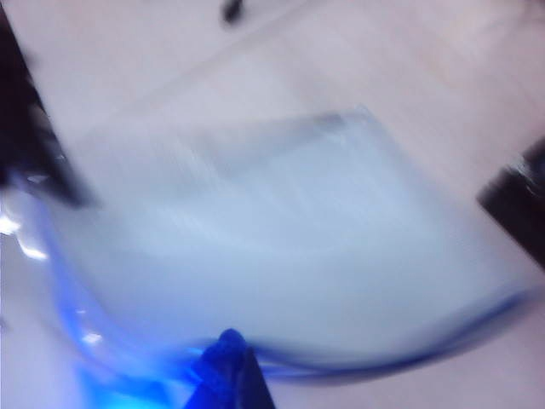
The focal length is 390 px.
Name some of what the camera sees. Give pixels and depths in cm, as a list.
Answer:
- zipper [383,362]: 31.5 cm

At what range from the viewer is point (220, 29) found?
1.747ft

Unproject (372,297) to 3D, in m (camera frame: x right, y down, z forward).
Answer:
(0.083, 0.083, 0.339)

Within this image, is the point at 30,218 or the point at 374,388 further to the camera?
the point at 30,218

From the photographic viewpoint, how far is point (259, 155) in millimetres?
430

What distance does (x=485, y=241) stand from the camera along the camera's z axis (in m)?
0.342

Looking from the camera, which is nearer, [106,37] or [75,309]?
[75,309]

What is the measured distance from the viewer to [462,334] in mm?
313

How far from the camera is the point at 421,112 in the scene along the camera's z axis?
16.27 inches

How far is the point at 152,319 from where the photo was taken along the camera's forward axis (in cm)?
36.0

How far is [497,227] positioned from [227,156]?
27.8 cm

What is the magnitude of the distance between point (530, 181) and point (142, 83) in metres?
0.456

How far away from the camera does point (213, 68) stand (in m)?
0.502

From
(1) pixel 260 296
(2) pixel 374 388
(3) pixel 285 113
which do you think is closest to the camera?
(2) pixel 374 388

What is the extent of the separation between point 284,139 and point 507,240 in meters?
0.238

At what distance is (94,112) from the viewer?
1.669 ft

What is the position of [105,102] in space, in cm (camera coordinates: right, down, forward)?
(-22.7, -13.3, 51.3)

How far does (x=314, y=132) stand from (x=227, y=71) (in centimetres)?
15.3
